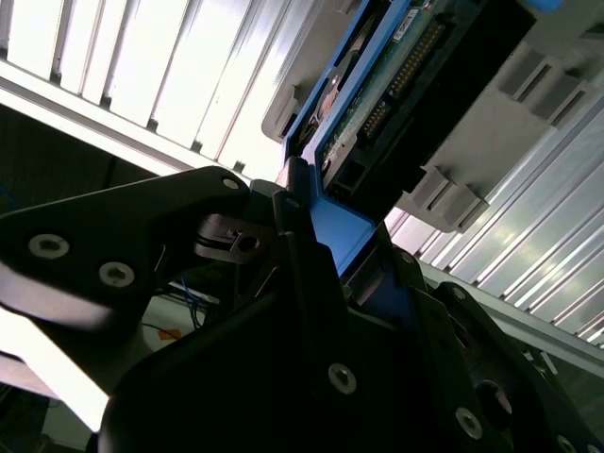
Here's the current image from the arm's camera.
distance from camera to the point at (226, 178)? (in millimeters) Tell me briefly. Answer: The point at (226, 178) sits about 115mm away.
Looking at this photo, is the point at (575, 109) or the point at (450, 210) farther from where the picture was taken? Tell me briefly. Answer: My answer is the point at (450, 210).
How far away from the viewer does the point at (303, 80) sit? (in millimeters) Tell me briefly. Answer: 287mm.
Is the point at (513, 361) more in the foreground than the point at (428, 174)? Answer: yes
Does the point at (497, 84) lie beyond 100mm of the camera? Answer: yes
